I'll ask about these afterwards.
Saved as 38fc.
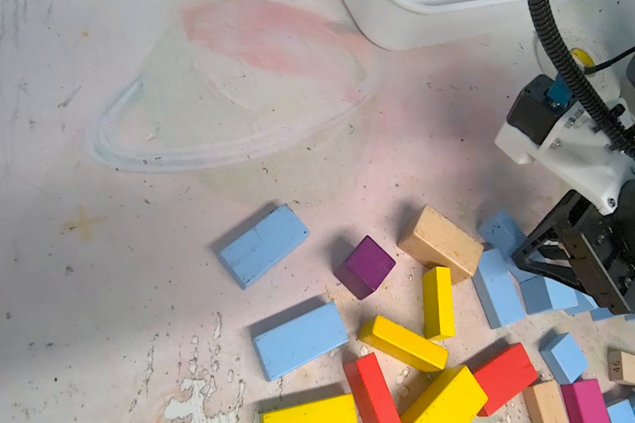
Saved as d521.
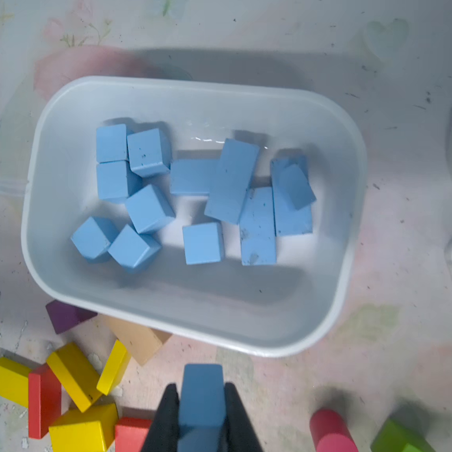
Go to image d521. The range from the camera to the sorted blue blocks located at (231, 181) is 0.216 m.
